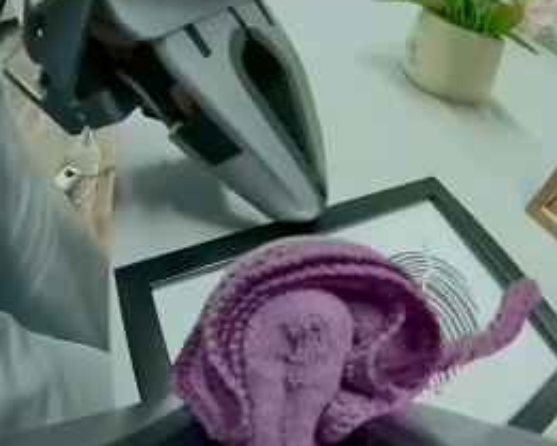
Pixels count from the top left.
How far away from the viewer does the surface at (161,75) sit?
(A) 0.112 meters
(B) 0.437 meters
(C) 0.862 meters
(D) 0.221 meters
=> (A)
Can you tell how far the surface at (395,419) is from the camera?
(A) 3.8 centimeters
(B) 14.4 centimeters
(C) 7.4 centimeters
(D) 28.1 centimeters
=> (C)
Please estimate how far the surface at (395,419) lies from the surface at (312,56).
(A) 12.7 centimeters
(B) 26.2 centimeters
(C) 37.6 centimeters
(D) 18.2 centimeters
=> (C)
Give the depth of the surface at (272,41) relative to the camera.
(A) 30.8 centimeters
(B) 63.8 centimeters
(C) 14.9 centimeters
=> (C)
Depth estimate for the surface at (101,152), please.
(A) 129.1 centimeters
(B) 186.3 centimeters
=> (A)
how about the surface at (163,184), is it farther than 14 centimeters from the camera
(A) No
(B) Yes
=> (B)
